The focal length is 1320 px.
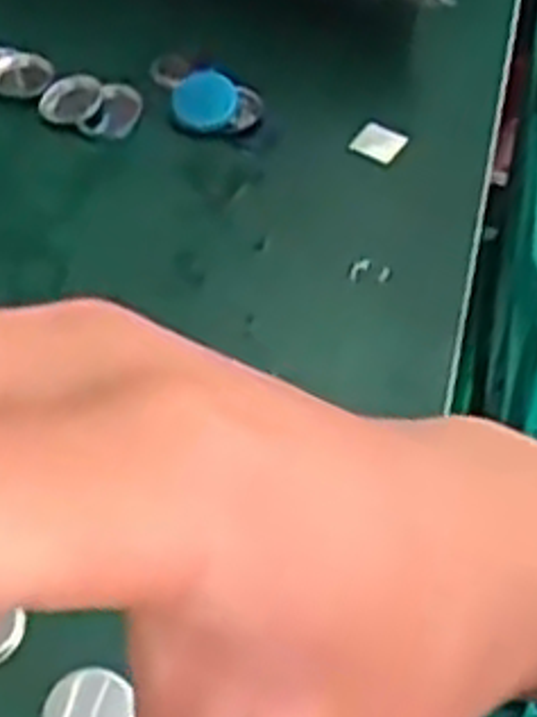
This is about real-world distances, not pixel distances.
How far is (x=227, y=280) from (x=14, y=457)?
0.414 m

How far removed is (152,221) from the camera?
1.880 ft

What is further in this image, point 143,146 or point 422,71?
point 422,71

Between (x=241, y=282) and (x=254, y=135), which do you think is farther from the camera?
(x=254, y=135)

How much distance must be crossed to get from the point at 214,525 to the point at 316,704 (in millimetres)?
27

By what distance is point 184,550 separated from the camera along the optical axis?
149mm

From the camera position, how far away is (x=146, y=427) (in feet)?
0.495

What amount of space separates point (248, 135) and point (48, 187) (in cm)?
10.1

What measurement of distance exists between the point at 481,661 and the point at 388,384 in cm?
33.4

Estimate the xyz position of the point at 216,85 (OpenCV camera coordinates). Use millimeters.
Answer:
(-24, -129, 616)

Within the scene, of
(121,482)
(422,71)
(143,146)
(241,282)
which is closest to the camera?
(121,482)

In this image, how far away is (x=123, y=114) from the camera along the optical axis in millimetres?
619

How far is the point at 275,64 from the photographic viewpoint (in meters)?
0.711

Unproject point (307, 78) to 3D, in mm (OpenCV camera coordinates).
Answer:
(21, -152, 710)

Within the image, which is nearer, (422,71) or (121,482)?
(121,482)

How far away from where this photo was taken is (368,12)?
652mm

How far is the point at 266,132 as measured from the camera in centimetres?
62.6

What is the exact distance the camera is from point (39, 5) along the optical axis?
2.375 feet

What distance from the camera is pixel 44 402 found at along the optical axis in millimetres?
153

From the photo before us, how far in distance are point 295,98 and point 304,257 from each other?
0.189 m

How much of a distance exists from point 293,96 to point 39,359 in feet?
1.926

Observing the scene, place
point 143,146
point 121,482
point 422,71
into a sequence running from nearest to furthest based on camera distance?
point 121,482 < point 143,146 < point 422,71

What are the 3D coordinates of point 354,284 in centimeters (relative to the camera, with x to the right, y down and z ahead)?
(3.6, -3.1, 56.2)
